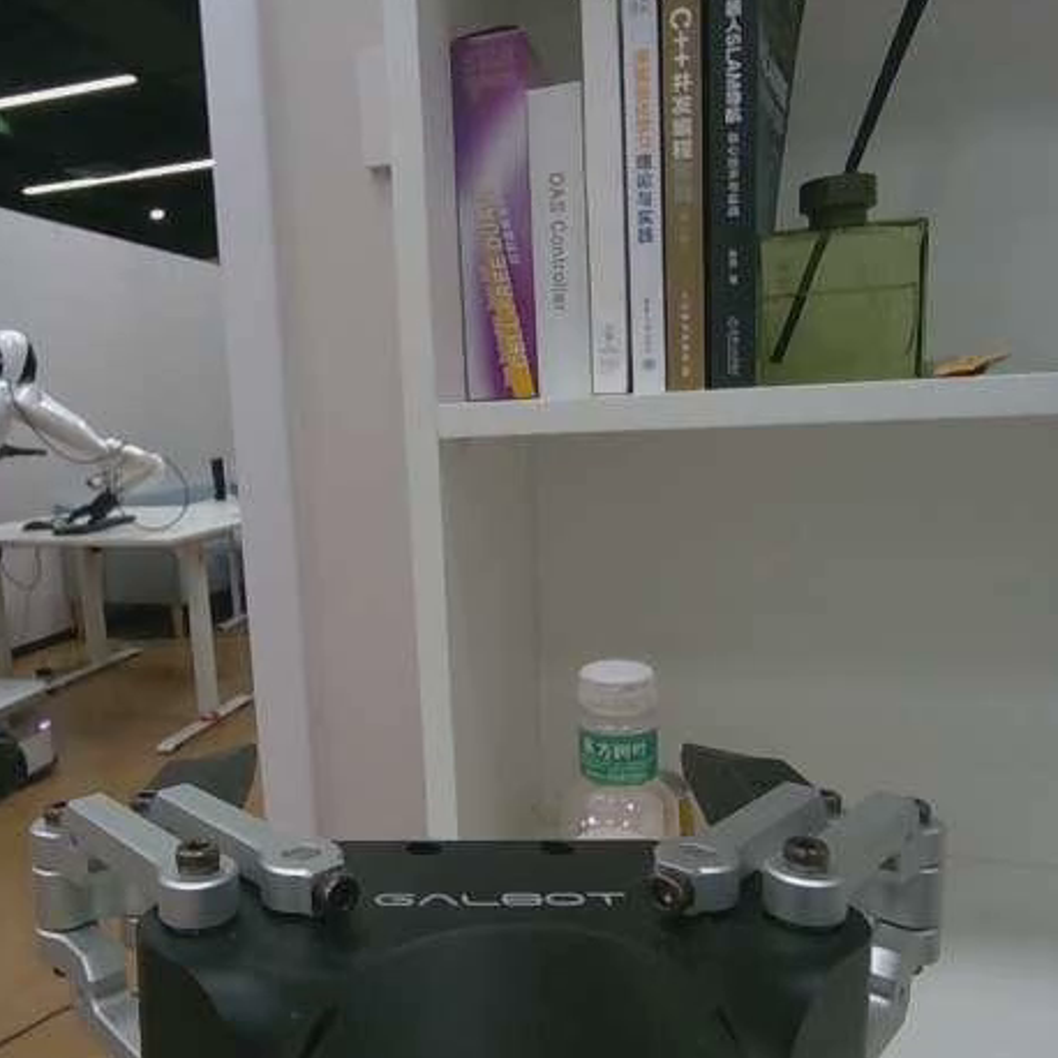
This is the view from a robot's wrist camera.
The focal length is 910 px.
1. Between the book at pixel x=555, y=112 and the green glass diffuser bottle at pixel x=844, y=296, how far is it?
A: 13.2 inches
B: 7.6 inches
B
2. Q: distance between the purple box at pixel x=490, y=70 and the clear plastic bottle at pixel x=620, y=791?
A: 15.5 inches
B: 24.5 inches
A
